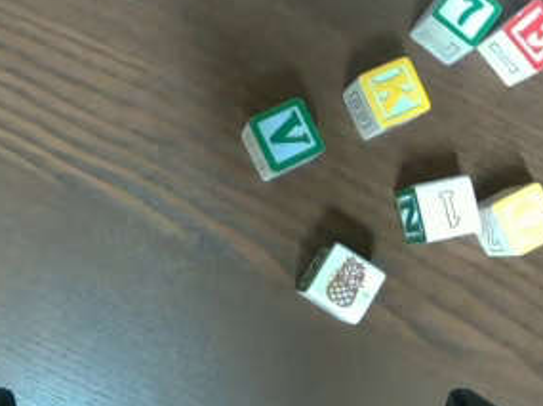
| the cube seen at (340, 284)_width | 3.4 cm |
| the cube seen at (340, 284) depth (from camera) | 30.4 cm |
